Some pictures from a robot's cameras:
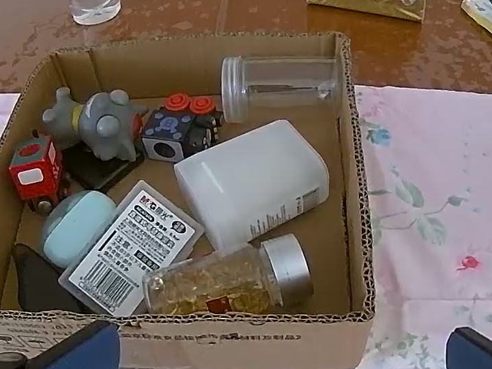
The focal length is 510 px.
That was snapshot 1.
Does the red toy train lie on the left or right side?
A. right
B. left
B
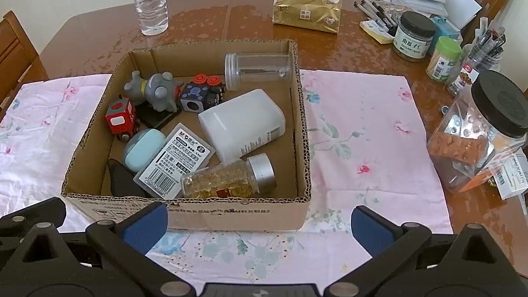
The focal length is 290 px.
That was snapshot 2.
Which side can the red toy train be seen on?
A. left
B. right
A
